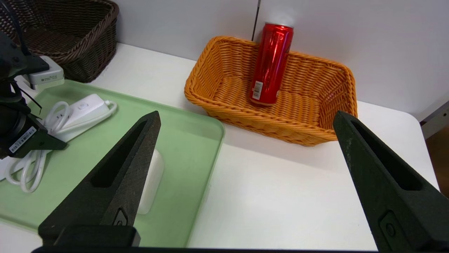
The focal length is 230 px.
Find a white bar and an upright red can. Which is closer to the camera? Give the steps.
White bar: pixel (151, 182), depth ~ 35.0 cm
Upright red can: pixel (270, 63), depth ~ 42.0 cm
Compare the depths: 35.0 < 42.0
Answer: white bar
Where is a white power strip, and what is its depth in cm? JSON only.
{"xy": [82, 109], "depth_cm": 41.2}
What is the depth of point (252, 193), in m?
0.380
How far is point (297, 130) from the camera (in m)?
0.360
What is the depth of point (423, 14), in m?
0.367
